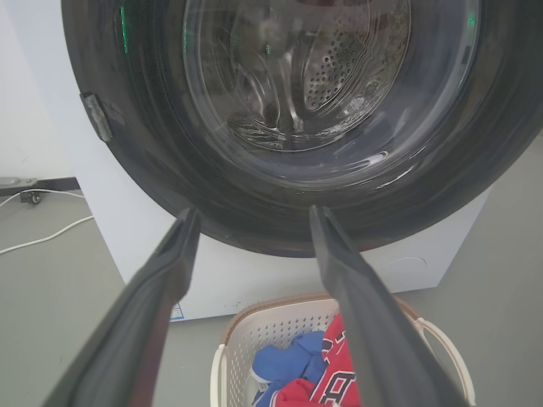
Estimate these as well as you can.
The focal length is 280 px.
Find the washing machine door. Give the pixel, then the depth in cm. Answer in JSON.
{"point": [157, 141], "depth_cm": 29.7}
Distance from camera: which is greater, pixel (x=202, y=361) or pixel (x=125, y=33)? Answer in JSON.
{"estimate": "pixel (x=202, y=361)"}
